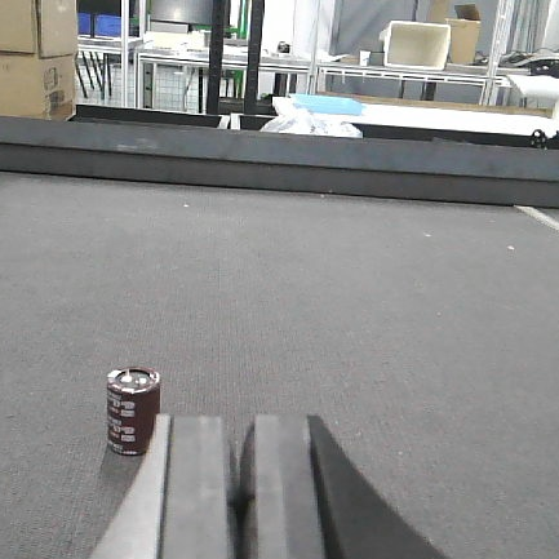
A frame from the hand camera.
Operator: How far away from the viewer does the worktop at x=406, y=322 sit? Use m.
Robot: 0.566 m
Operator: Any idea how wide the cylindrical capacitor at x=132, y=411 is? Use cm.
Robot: 3.1 cm
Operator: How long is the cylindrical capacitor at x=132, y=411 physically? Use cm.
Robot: 5.2 cm
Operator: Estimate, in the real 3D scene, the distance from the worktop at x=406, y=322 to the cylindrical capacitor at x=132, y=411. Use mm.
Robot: 294 mm
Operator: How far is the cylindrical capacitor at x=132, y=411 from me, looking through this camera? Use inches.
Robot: 14.4 in
